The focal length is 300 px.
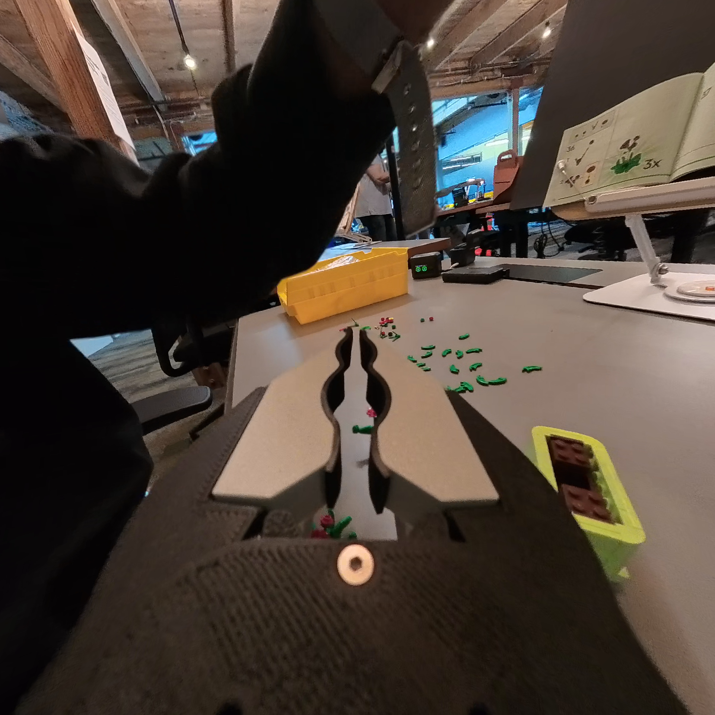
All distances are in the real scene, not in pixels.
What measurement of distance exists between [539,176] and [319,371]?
53.1cm

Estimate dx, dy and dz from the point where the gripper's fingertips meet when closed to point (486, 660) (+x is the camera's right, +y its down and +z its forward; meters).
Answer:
(0.017, 0.055, -0.112)

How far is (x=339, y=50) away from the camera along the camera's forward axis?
0.145 meters

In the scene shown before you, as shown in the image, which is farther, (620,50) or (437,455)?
(620,50)

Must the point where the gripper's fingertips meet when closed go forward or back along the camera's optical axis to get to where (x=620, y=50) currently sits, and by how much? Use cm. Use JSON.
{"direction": "forward", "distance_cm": 21.5}

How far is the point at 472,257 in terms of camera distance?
866 millimetres

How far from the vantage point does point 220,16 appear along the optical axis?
3.623 meters

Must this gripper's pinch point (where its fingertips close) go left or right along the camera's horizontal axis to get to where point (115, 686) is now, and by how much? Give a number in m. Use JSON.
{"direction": "left", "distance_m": 0.031}

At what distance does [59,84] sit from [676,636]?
242.1cm

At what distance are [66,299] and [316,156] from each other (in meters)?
0.217

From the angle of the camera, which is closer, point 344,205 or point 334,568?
point 334,568

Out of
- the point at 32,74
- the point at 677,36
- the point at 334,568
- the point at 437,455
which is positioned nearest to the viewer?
the point at 334,568

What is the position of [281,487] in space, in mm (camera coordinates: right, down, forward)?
(-17, 28, 66)

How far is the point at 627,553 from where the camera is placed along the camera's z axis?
0.393 ft

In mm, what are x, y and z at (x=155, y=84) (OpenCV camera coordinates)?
(-2831, -3828, 4204)

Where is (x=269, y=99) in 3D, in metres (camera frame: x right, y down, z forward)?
(-0.049, -0.143, 0.166)

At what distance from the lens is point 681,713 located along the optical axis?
40 mm

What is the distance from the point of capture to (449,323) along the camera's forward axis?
0.484 meters

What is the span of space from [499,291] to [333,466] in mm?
604

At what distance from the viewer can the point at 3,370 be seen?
209 millimetres

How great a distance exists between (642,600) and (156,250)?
1.148ft

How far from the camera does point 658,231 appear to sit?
174.0cm

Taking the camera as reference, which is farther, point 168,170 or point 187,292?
point 187,292

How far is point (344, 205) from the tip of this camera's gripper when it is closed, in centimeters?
12.2

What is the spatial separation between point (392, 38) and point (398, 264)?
1.799 ft

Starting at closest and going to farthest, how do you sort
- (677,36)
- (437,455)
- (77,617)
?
(437,455), (77,617), (677,36)

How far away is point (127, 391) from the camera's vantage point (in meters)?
2.376
